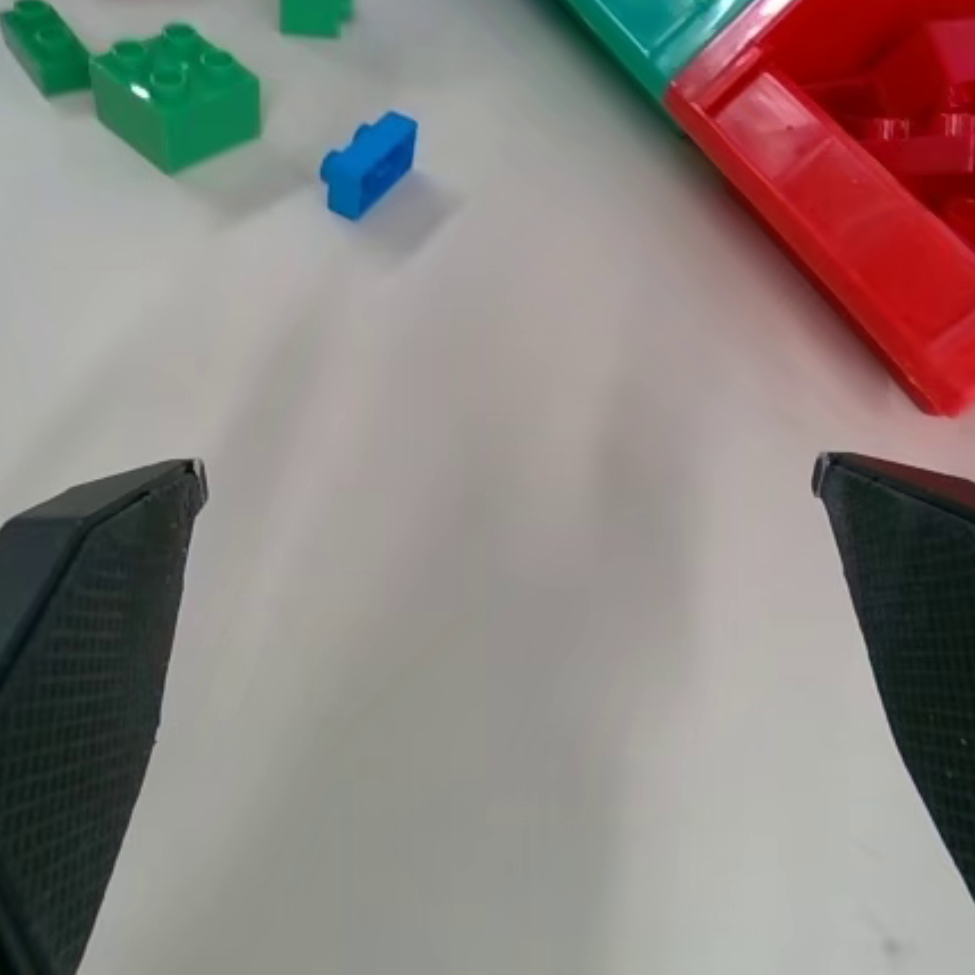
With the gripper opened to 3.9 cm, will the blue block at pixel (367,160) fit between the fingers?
yes
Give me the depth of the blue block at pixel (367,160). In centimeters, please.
roughly 23.2 cm
